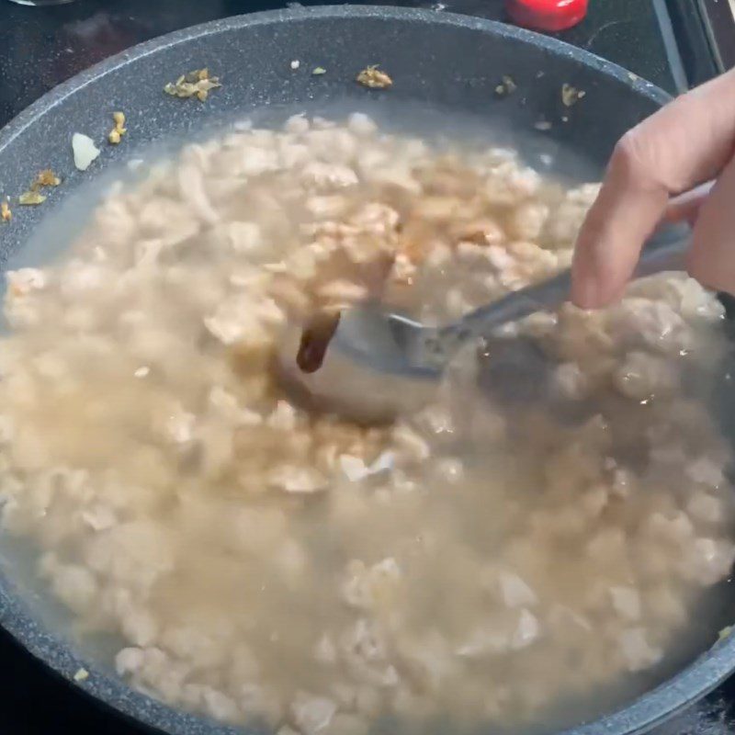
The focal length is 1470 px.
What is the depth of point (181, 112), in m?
0.58
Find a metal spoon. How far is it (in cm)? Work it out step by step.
Location: (442, 344)
Edges: (345, 355), (684, 250)
Apparent size = √((684 - 345)² + (355 - 250)²) = 355 px
Real size ≈ 11.9 cm
Distance from the camera = focal length · real size / apparent size = 1470 · 11.9 / 355 = 49.3 cm
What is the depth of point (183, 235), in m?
0.54
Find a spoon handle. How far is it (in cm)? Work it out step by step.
Location: (560, 288)
Edges: (443, 335), (687, 242)
Apparent size = √((687 - 443)² + (335 - 242)²) = 261 px
Real size ≈ 8.2 cm
Distance from the camera = focal length · real size / apparent size = 1470 · 8.2 / 261 = 46.2 cm
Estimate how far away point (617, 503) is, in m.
0.47
